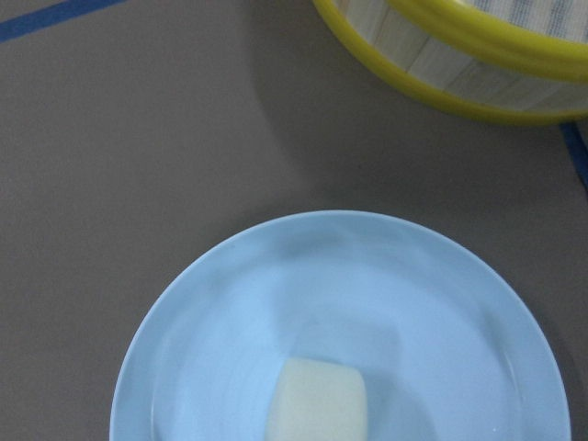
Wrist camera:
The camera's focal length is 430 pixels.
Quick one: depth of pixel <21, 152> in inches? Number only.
7.9

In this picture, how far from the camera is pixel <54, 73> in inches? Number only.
8.0

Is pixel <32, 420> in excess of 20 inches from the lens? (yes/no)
no

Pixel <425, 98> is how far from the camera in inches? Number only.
7.6

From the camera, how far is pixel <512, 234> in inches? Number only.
7.7

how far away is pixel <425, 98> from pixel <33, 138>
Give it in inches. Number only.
7.2

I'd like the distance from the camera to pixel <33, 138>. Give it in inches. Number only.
7.9

